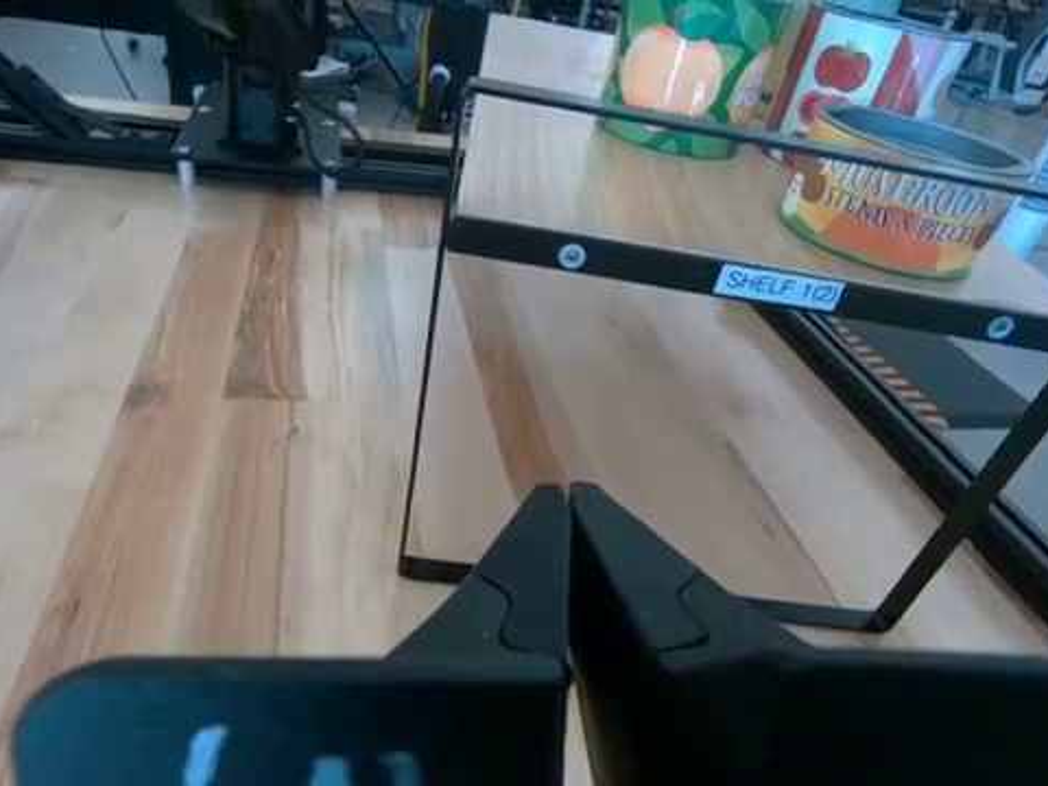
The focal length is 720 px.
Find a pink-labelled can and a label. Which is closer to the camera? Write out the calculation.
Pink-labelled can: at (867, 62), depth ≈ 26.6 cm
Label: at (741, 282), depth ≈ 20.0 cm
Comparison: 20.0 < 26.6
Answer: label
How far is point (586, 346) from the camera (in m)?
0.442
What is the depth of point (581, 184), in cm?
23.0
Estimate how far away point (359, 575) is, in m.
0.273
